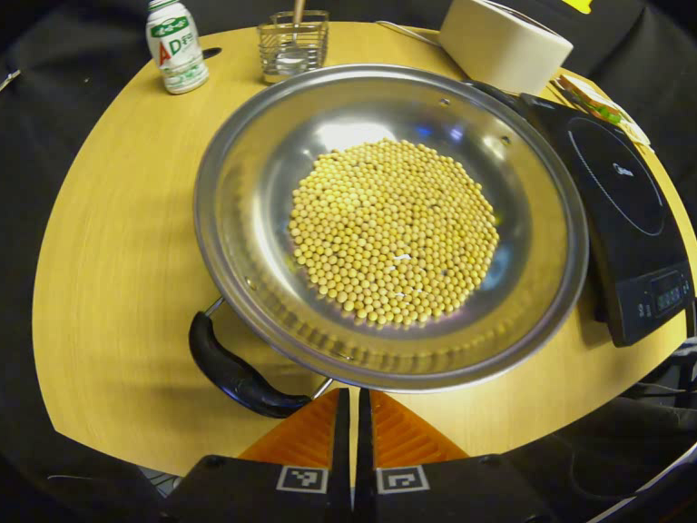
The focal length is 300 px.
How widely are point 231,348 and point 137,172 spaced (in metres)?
0.23

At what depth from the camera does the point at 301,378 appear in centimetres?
18.4

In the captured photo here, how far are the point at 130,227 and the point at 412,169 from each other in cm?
25.9

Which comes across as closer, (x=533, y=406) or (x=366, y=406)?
(x=366, y=406)

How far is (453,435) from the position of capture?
0.17 meters

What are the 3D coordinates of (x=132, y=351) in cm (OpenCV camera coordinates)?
(-17.3, 8.2, 17.5)

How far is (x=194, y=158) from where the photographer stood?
0.25 metres

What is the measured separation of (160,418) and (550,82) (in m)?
0.86

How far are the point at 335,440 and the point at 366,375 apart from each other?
36 millimetres

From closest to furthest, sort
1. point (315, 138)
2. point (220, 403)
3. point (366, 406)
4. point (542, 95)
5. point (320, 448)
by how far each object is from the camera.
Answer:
1. point (320, 448)
2. point (366, 406)
3. point (220, 403)
4. point (315, 138)
5. point (542, 95)

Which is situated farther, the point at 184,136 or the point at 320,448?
the point at 184,136

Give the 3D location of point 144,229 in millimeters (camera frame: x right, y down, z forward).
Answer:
(-183, -33, 213)

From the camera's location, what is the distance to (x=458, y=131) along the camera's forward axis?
0.22m

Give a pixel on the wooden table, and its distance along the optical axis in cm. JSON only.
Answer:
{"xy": [122, 262], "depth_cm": 19.9}

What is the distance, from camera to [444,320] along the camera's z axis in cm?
17.7

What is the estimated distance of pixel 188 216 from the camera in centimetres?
22.3

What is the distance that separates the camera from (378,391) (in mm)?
124

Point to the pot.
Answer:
(390, 222)

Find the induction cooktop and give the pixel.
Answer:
(621, 228)

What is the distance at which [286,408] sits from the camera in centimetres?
13.4
